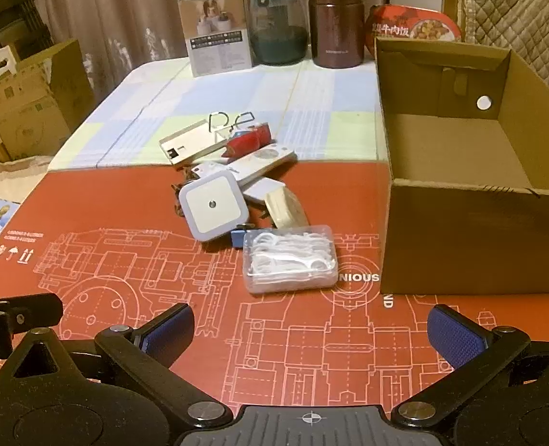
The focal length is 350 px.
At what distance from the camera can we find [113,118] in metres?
0.652

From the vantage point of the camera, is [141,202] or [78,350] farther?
[141,202]

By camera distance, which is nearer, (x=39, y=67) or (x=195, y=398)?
(x=195, y=398)

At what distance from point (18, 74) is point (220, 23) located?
92.9cm

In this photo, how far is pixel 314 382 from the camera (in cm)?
26.5

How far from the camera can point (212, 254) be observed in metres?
0.379

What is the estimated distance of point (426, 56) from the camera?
44.4 cm

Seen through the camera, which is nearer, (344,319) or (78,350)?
(78,350)

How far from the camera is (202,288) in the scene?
34.8 centimetres

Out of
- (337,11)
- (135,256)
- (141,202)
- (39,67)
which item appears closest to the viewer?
(135,256)

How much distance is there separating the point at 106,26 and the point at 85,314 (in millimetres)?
1746

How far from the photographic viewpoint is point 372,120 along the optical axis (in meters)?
0.523

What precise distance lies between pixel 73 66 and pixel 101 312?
1.227 meters

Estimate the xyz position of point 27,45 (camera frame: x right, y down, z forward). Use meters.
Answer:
(-1.367, -0.938, 1.433)

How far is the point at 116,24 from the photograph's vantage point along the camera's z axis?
4.959 feet

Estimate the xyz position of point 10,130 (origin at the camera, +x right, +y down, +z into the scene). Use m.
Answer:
(-1.090, -0.370, 1.144)

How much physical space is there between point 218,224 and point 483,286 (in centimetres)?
26.5

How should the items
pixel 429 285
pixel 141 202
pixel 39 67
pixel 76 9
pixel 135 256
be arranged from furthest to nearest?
pixel 76 9, pixel 39 67, pixel 141 202, pixel 135 256, pixel 429 285

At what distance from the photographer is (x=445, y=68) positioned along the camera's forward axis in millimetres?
447

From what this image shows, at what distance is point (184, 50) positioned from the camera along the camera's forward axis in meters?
1.621

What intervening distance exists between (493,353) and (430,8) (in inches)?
37.30

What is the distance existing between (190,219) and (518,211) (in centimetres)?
30.5

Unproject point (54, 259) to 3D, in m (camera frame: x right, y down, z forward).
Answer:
(-0.287, 0.046, 0.404)
